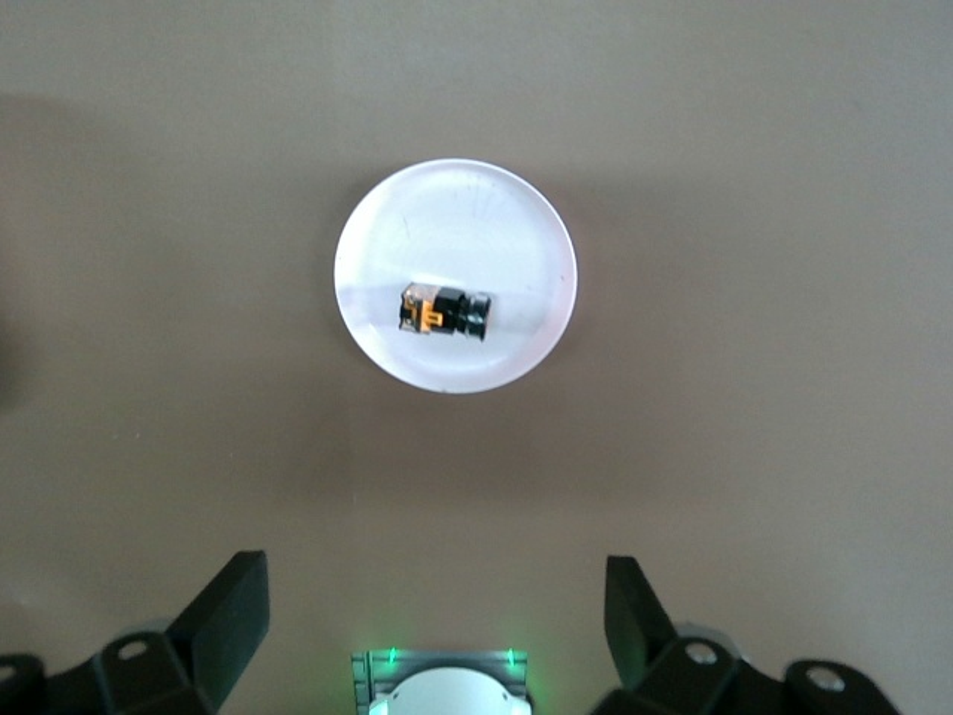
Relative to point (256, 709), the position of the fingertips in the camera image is higher.
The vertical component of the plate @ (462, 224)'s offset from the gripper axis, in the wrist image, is 13.0 cm up.
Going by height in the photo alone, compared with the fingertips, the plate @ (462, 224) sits higher.
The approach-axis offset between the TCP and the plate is 29.3 cm.
